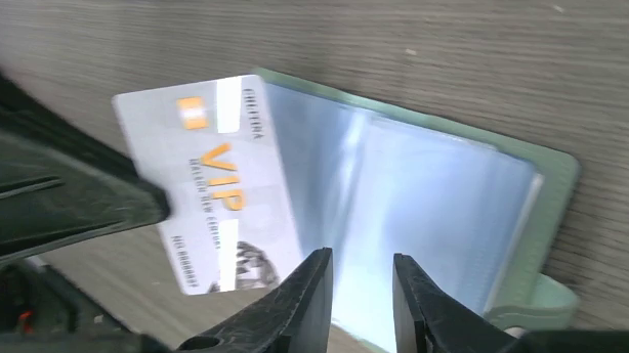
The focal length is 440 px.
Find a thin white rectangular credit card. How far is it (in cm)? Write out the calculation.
Position in the image: (197, 126)
Opposite edges: (186, 84), (231, 289)
Apparent size = sqrt((231 - 186)^2 + (289 - 84)^2) = 210 px
True size ≈ 8.2 cm
Depth = focal length * true size / apparent size = 440 * 8.2 / 210 = 17.2 cm
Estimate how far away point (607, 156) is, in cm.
14.1
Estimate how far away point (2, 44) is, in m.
0.410
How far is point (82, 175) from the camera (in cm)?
15.8
